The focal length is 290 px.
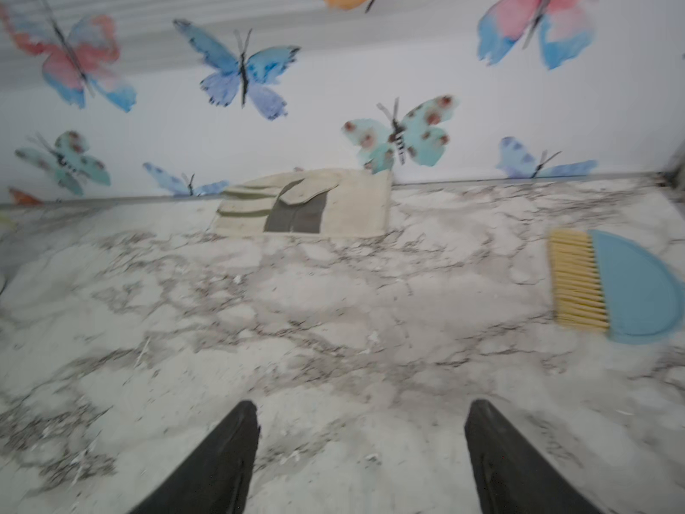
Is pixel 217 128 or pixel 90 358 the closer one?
pixel 90 358

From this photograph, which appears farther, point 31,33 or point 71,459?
point 31,33

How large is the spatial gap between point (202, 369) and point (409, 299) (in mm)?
216

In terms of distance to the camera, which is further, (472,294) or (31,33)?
(31,33)

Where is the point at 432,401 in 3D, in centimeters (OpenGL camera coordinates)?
(7.6, -11.2, -23.7)

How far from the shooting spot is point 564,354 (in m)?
0.241

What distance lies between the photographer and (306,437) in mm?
238

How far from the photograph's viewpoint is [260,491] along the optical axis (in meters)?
0.221

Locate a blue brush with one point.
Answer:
(609, 285)

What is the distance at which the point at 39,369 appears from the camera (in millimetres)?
320

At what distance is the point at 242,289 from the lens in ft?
1.125

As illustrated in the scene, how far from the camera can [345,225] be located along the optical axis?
37.7cm

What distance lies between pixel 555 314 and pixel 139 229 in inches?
21.75

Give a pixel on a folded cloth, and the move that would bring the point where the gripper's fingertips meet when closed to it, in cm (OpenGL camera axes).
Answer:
(311, 204), offset (-4.8, 12.0, -32.2)

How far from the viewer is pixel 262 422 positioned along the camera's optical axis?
25.0cm

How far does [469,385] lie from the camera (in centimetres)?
24.0

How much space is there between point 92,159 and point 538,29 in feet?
2.165

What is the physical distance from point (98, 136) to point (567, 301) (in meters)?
0.658

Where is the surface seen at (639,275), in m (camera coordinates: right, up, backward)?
(0.288, -0.016, -0.266)
